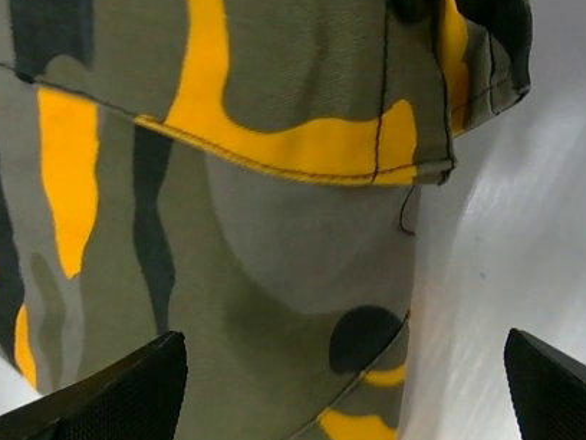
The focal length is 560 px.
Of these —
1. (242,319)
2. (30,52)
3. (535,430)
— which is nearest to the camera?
(535,430)

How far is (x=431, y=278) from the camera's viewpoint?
7.65 inches

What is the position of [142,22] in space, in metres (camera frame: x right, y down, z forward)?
(-0.042, -0.055, 0.167)

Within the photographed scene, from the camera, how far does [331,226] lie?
0.156m

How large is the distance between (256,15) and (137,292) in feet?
0.374

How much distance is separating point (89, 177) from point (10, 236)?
0.061m

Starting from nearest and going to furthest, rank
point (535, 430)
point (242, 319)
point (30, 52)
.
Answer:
1. point (535, 430)
2. point (242, 319)
3. point (30, 52)

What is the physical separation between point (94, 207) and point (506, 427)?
0.167 metres

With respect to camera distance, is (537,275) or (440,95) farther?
(537,275)

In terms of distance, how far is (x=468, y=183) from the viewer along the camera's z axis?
0.184m

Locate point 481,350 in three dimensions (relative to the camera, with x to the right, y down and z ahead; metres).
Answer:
(0.066, 0.045, 0.188)

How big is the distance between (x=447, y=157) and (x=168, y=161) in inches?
3.38

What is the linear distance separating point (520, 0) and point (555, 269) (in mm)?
84

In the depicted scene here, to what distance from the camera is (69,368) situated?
23.6 cm

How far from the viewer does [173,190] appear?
7.06 inches

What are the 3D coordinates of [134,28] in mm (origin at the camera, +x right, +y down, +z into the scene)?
(-45, -55, 171)

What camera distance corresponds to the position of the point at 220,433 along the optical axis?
18.7cm

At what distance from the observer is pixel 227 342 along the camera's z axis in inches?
6.88

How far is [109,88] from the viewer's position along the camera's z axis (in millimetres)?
189

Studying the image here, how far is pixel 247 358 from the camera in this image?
0.571 feet

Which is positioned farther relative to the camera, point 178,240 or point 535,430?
point 178,240

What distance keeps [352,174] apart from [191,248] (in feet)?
0.210

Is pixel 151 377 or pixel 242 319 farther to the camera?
pixel 242 319
